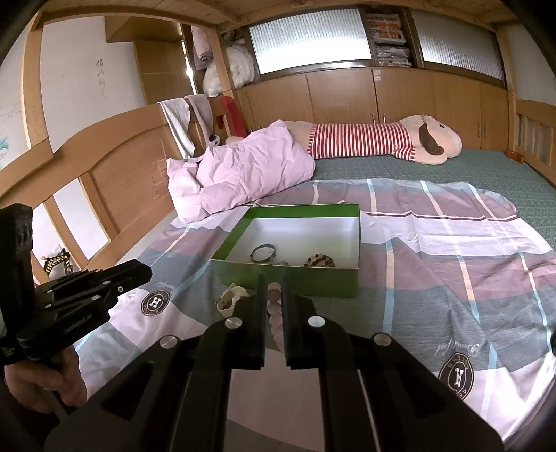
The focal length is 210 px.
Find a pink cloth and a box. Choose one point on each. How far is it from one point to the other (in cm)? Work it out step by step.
Pink cloth: pixel (232, 175), depth ≈ 70.9 cm
Box: pixel (300, 231), depth ≈ 52.6 cm
Gap across the image ≈ 27.9 cm
Depth gap = 70.9 - 52.6 = 18.3 cm
Distance = sqrt(gap across the image^2 + depth gap^2) = sqrt(27.9^2 + 18.3^2) = 33.4 cm
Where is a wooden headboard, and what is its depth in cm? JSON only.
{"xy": [116, 157], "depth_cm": 52.6}
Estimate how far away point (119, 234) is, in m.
0.553
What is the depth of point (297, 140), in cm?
98.1
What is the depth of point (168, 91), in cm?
186.7
